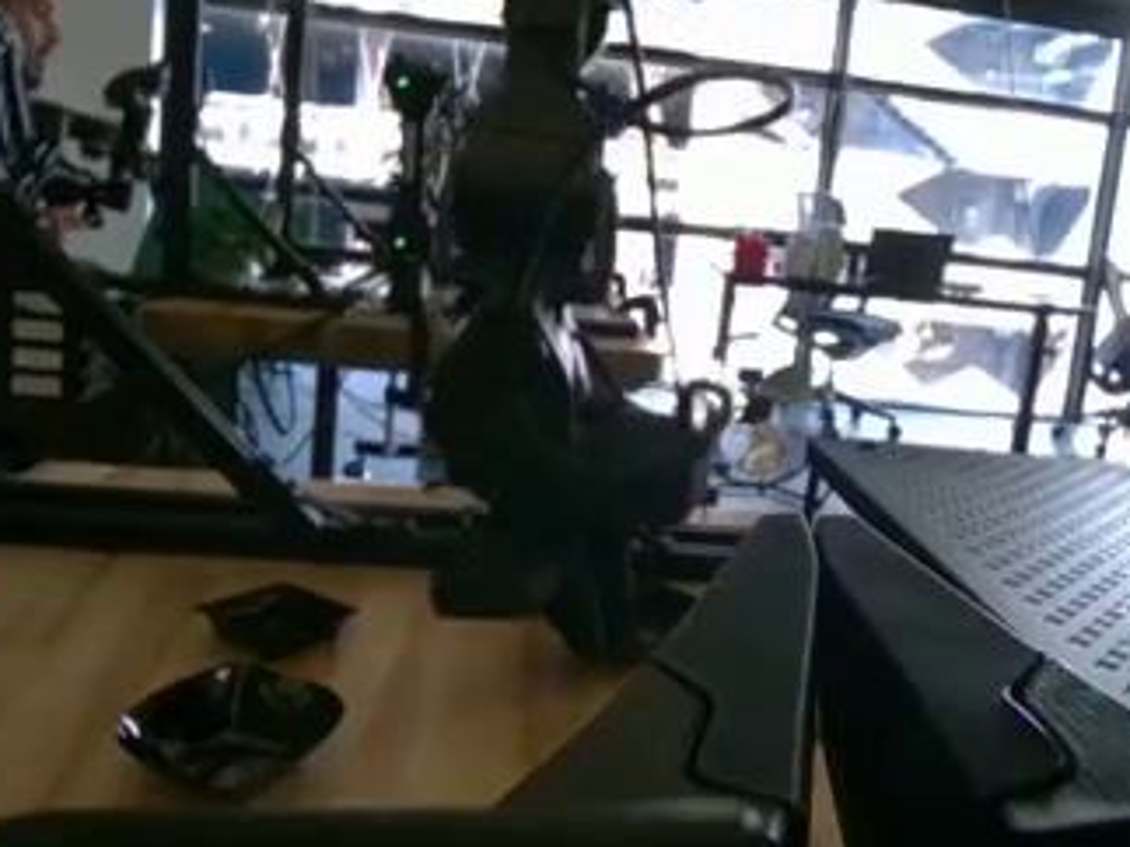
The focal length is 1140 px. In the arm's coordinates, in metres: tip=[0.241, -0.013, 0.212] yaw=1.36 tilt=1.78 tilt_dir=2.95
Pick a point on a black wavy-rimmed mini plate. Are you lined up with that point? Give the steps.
Black wavy-rimmed mini plate: pixel (225, 726)
Spot straight below the gripper: below the image
Error right in the image ≈ -0.209 m
Error up in the image ≈ 0.344 m
Image right, in the arm's axes = (cos(yaw), sin(yaw)) = (cos(1.36), sin(1.36)) = (0.209, 0.978)
Image up, in the arm's axes = (-sin(yaw), cos(yaw)) = (-0.978, 0.209)
Move = error right × image right + error up × image up = -0.209 × (0.209, 0.978) + 0.344 × (-0.978, 0.209) = (-0.380, -0.133) m
Target = tip + move = (0.241, -0.013) + (-0.380, -0.133) = (-0.139, -0.146) m
Length of the move = √((-0.380)² + (-0.133)²) = 0.403 m
Lined up (within 0.02 m)? 0.403 ≥ 0.02, so no
